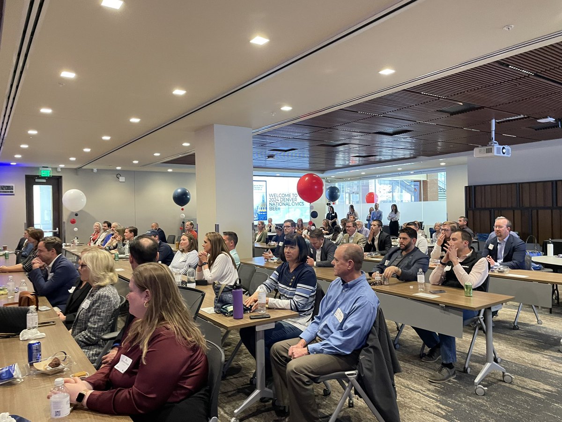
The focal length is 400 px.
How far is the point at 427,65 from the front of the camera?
444 cm

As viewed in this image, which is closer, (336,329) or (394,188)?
(336,329)

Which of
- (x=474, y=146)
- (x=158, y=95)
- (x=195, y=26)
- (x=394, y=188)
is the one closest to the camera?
(x=195, y=26)

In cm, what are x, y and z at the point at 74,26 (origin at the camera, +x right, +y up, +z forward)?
(-174, 156, 335)

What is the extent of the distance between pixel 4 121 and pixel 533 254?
946cm

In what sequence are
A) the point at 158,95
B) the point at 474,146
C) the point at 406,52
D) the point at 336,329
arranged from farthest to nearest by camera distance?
the point at 474,146
the point at 158,95
the point at 406,52
the point at 336,329

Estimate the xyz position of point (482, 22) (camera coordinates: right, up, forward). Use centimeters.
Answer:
(174, 162, 342)

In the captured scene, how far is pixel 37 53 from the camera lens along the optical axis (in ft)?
12.9

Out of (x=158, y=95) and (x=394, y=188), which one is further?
(x=394, y=188)

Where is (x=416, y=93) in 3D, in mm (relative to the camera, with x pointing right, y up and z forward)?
(1978, 1711, 5789)

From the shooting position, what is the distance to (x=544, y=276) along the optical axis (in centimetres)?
481

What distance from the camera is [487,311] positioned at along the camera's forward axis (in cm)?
362

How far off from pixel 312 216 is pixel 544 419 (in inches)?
606

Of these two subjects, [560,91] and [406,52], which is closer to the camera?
[406,52]

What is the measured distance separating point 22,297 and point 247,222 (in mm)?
4826

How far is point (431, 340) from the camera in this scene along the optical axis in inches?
166

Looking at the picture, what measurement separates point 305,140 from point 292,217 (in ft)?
36.2

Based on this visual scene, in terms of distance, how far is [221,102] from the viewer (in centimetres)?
579

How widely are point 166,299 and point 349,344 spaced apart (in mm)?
1302

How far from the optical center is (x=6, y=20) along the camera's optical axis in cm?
324

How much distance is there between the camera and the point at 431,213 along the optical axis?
1736cm

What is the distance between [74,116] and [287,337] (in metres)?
5.50

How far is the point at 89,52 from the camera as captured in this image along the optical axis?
3.94 meters
